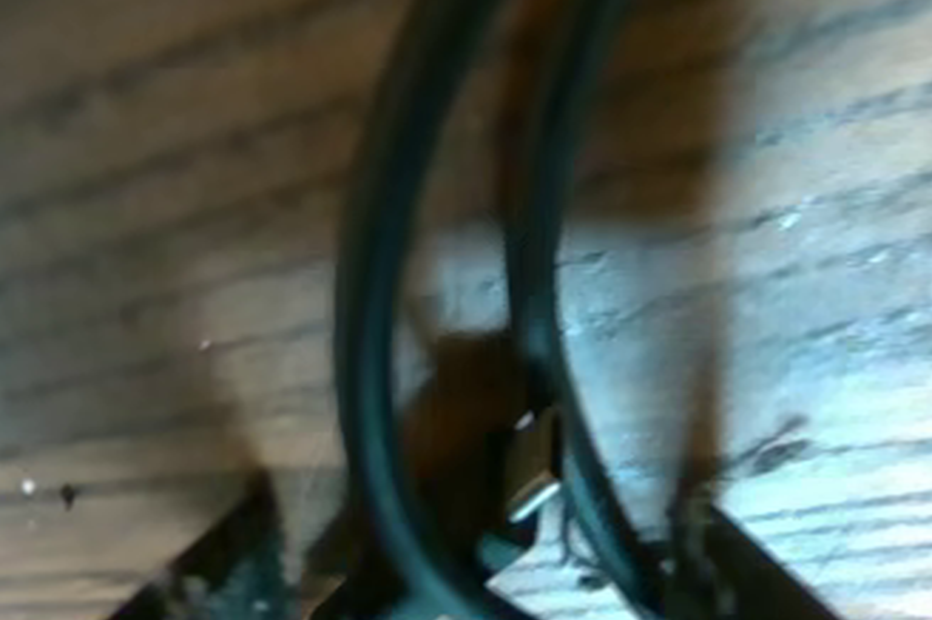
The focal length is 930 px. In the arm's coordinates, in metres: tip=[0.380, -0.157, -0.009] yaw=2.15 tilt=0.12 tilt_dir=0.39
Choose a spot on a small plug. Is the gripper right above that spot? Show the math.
Small plug: at (527, 473)
Spot straight below the gripper: (478, 545)
Gap right in the image ≈ 0.004 m
Gap up in the image ≈ 0.015 m
Image right, in the arm's axes = (cos(yaw), sin(yaw)) = (cos(2.15), sin(2.15)) = (-0.547, 0.837)
Image up, in the arm's axes = (-sin(yaw), cos(yaw)) = (-0.837, -0.547)
Move = gap right × image right + gap up × image up = 0.004 × (-0.547, 0.837) + 0.015 × (-0.837, -0.547) = (-0.015, -0.005) m
Target = tip + move = (0.380, -0.157) + (-0.015, -0.005) = (0.365, -0.162) m
Distance to move = √((-0.015)² + (-0.005)²) = 0.016 m
Lined up (within 0.02 m)? 0.016 < 0.02, so yes
